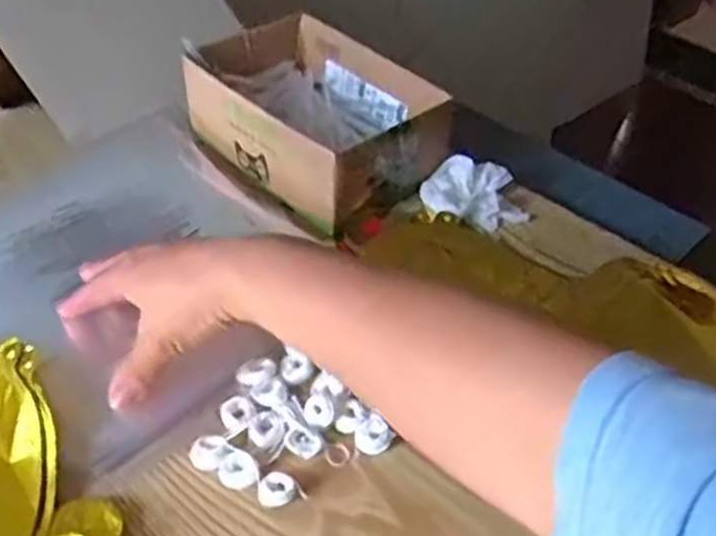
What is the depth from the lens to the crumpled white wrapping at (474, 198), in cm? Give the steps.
Edges: (422, 182), (529, 220)
True size across the view ≈ 8.6 cm
Size in the image = sqrt((529 - 422)^2 + (220 - 182)^2) = 114 px
Focal length ≈ 790 px
Distance = focal length * true size / size in the image = 790 * 8.6 / 114 = 59.6 cm
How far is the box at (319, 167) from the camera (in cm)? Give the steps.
Edges: (212, 42), (414, 185)
True size across the view ≈ 19.9 cm
Size in the image = sqrt((414 - 212)^2 + (185 - 42)^2) = 247 px
Distance = focal length * true size / size in the image = 790 * 19.9 / 247 = 63.6 cm
